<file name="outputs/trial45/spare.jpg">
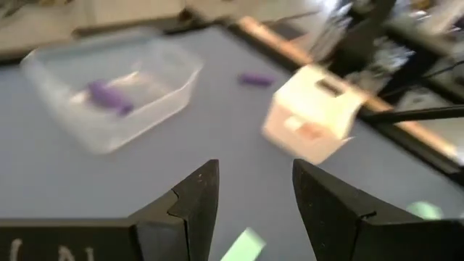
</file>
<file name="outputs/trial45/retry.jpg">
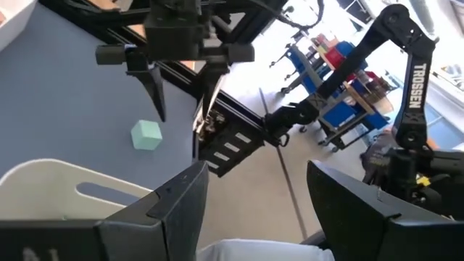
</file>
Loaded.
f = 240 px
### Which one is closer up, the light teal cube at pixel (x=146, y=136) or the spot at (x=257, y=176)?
The light teal cube at pixel (x=146, y=136).

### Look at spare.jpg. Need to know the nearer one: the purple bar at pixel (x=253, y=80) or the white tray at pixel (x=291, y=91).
The white tray.

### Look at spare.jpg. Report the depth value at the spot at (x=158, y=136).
0.364 m.

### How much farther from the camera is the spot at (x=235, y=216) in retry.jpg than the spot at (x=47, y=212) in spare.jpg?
1.319 m.

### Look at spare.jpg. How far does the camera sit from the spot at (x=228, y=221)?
0.304 m.

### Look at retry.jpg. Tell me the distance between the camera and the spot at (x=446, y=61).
3.689 m.

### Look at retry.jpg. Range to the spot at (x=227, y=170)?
0.671 m.

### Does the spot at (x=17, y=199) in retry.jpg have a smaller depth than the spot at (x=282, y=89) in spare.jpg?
Yes.

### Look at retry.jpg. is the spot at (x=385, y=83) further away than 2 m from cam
Yes.

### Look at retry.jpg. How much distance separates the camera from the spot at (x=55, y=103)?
0.285 m.

